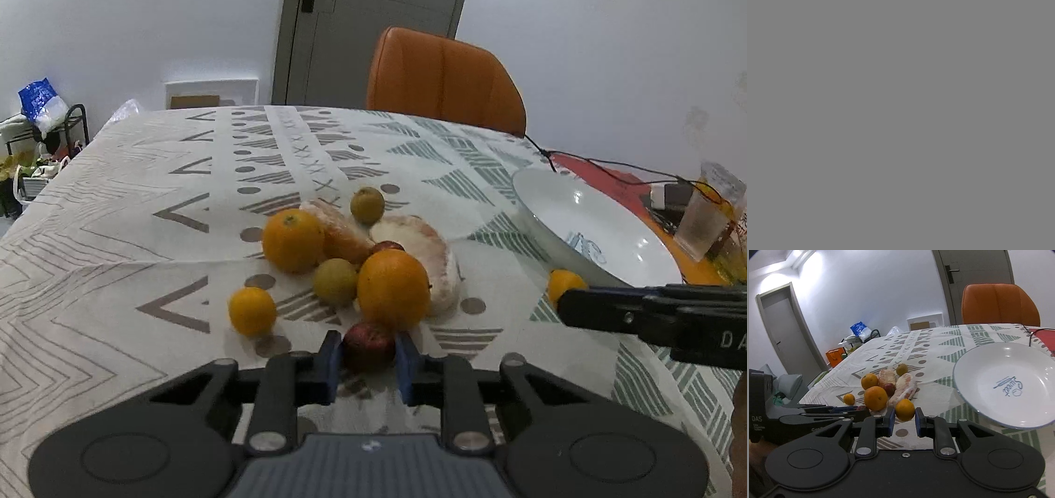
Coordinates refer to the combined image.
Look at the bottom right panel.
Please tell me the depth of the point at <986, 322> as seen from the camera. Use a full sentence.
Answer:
The point at <986, 322> appears at a camera distance of 620 millimetres.
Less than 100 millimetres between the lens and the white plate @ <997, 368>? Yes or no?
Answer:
No.
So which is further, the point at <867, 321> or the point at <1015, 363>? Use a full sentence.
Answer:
Of the point at <867, 321> and the point at <1015, 363>, the one sitting further away is the point at <867, 321>.
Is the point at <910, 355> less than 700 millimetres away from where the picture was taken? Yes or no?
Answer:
Yes.
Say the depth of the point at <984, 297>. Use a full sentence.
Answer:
The point at <984, 297> has a depth from the camera of 591 millimetres.
